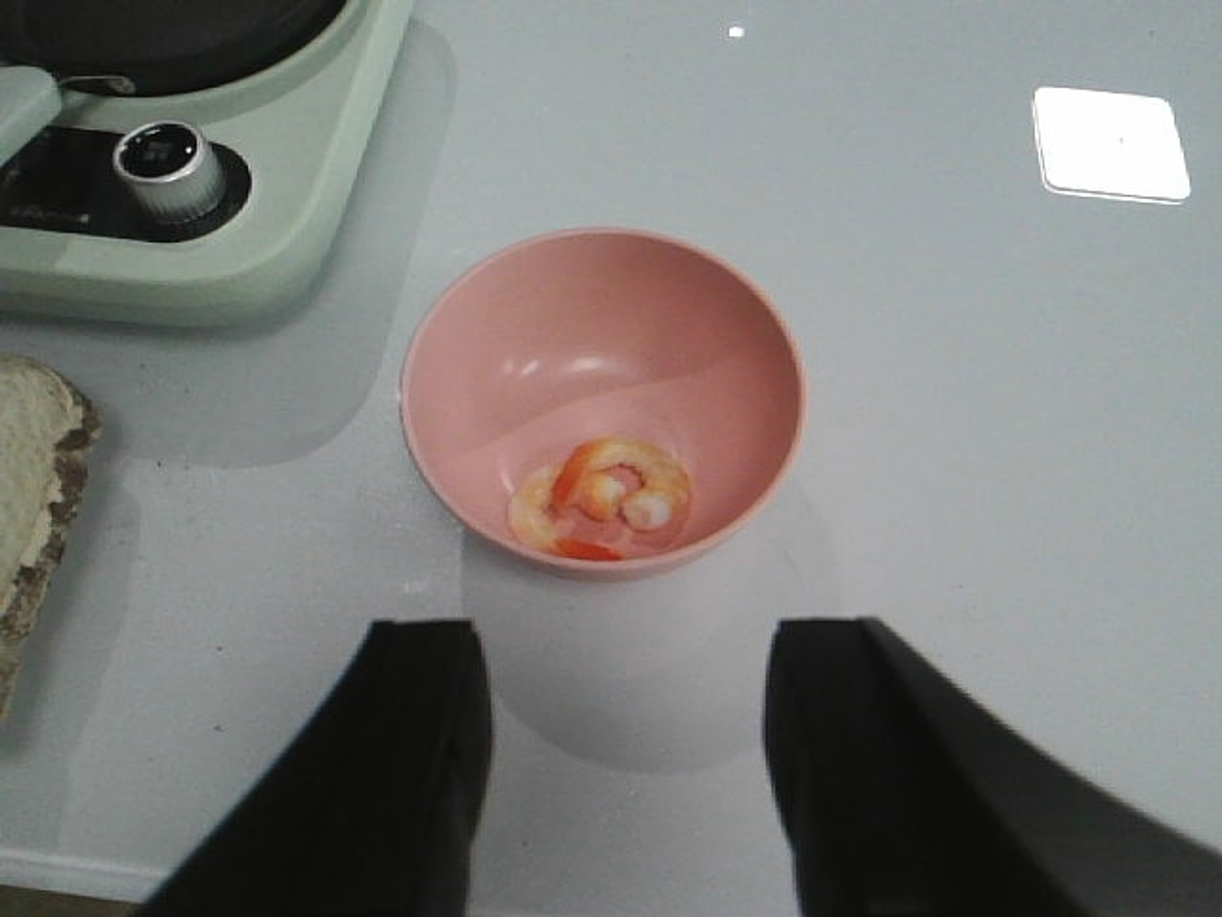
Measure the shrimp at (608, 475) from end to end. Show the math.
Real size ≈ 4.7 cm
Edge pixels: (563, 462), (687, 500)
Size in pixels = √((687 − 563)² + (500 − 462)²) = 130 px
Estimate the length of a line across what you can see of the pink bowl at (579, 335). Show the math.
Real size ≈ 13.0 cm
Edge pixels: (430, 313), (775, 485)
Size in pixels = √((775 − 430)² + (485 − 313)²) = 385 px
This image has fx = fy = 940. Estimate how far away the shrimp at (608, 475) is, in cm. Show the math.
Depth = focal length × real size ÷ size in pixels = 940 × 4.7 ÷ 130 = 34.0 cm
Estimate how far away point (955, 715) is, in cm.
8.4
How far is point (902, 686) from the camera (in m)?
0.090
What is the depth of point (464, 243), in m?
0.415
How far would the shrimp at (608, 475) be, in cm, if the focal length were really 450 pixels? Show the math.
Depth = focal length × real size ÷ size in pixels = 450 × 4.7 ÷ 130 = 16.3 cm
